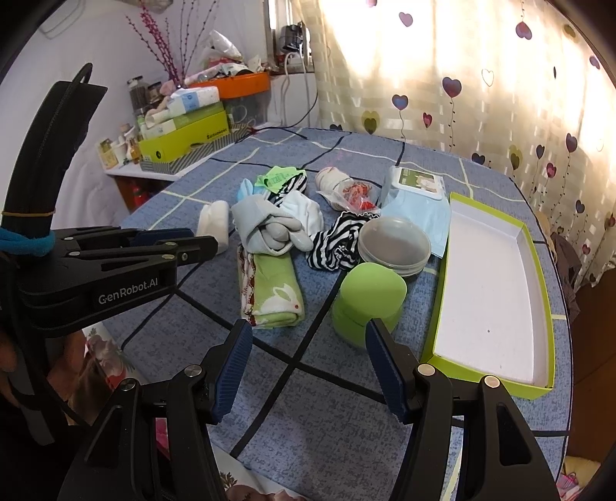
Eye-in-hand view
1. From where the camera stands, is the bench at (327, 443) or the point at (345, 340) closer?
It looks like the bench at (327, 443) is nearer.
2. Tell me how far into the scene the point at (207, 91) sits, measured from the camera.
Close to 52.6 cm.
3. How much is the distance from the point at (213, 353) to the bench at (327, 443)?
Roughly 12.5 cm.
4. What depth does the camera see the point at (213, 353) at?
It's roughly 8.5 cm from the lens.
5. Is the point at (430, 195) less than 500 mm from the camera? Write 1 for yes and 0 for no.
1
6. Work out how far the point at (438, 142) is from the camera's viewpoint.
Its depth is about 58.5 cm.
